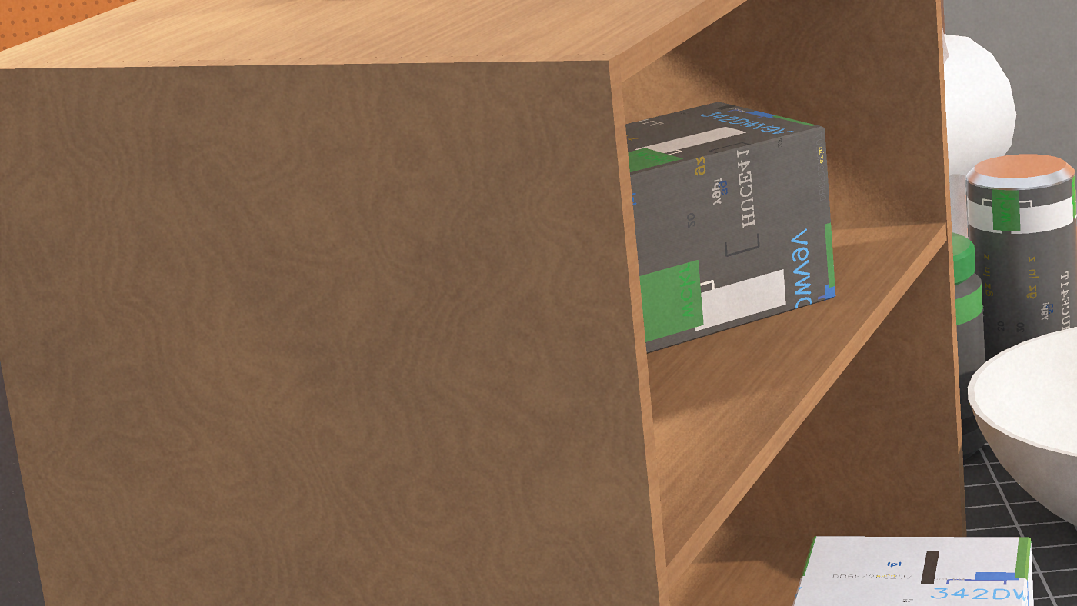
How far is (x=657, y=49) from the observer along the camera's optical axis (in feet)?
2.111

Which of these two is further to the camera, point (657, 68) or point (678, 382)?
point (657, 68)

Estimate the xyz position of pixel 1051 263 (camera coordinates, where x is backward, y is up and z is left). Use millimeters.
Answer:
(-1123, 20, -253)

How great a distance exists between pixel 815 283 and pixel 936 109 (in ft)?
0.393

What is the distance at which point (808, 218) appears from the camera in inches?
34.16

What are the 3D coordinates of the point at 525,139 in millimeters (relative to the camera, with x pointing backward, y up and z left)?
(-626, 45, 3)

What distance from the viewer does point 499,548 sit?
0.673m

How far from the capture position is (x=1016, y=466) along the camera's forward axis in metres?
0.996

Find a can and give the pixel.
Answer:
(1024,247)

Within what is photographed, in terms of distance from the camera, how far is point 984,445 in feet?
3.754

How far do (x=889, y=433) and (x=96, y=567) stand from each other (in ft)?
1.321

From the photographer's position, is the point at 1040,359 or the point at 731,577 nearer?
the point at 731,577

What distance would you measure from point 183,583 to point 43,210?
126 millimetres

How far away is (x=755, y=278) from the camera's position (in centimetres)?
86.1

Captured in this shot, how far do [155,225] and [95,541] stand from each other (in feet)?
0.377

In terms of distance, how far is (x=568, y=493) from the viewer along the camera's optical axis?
2.155 ft

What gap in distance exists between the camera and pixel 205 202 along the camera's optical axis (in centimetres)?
67.4

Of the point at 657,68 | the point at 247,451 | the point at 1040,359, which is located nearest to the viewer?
the point at 247,451
